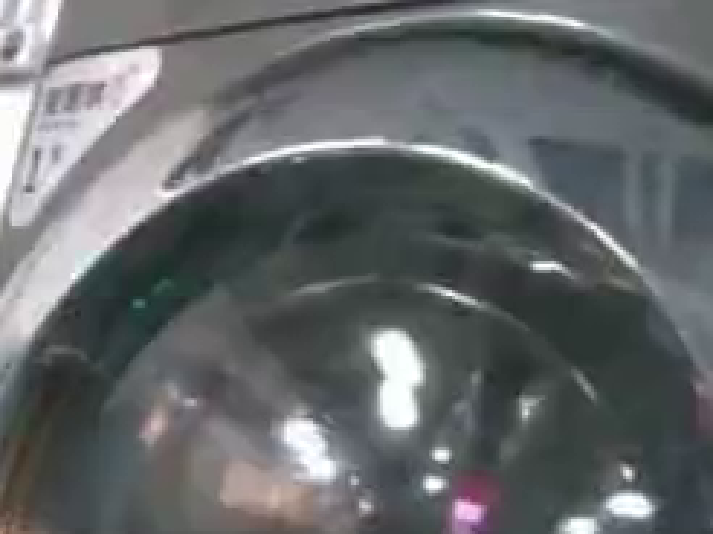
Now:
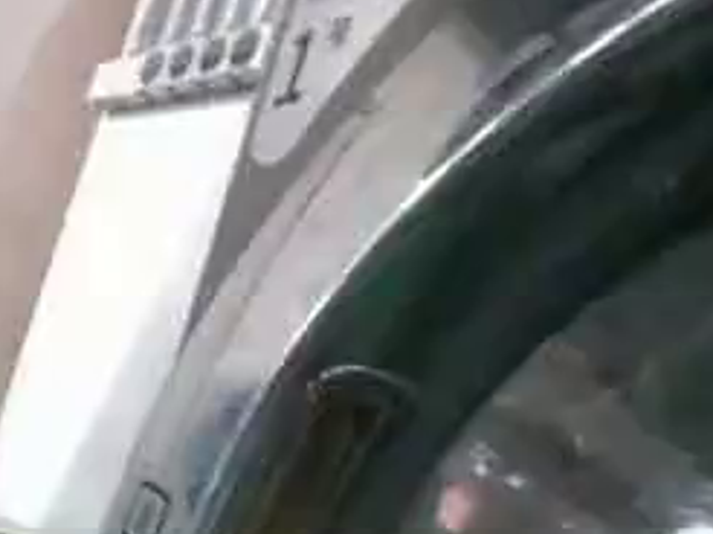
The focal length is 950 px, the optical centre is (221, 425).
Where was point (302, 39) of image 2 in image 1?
[36, 152]
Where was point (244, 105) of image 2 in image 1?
[15, 94]
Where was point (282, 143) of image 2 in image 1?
[26, 216]
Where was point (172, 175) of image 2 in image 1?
out of view
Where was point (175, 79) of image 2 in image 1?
out of view
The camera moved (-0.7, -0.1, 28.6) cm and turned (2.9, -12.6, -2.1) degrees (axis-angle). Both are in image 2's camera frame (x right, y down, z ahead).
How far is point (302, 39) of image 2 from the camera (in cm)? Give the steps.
Same point in image 1: (36, 152)
Lens distortion: small
With the camera's turn undone = (36, 152) rotated by (-2.9, 12.6, 2.1) degrees = (257, 205)
Shift in y = 205 − 39 = 166 px
Pixels from centre = 205 − 425 = -220 px
Depth = (focal length × move down − pixels from centre × move ahead) ÷ shift = (950 × (-0.1) − (-220) × 28.6) ÷ 166 = (-95 − (-6292)) ÷ 166 = 6197 ÷ 166 = 37.3 cm
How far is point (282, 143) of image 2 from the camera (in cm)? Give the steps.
Same point in image 1: (26, 216)
Lens distortion: small
With the camera's turn undone = (26, 216) rotated by (-2.9, 12.6, 2.1) degrees = (245, 267)
Shift in y = 267 − 143 = 124 px
Pixels from centre = 267 − 425 = -158 px
Depth = (focal length × move down − pixels from centre × move ahead) ÷ shift = (950 × (-0.1) − (-158) × 28.6) ÷ 124 = (-95 − (-4518.8)) ÷ 124 = 4423.8 ÷ 124 = 35.7 cm
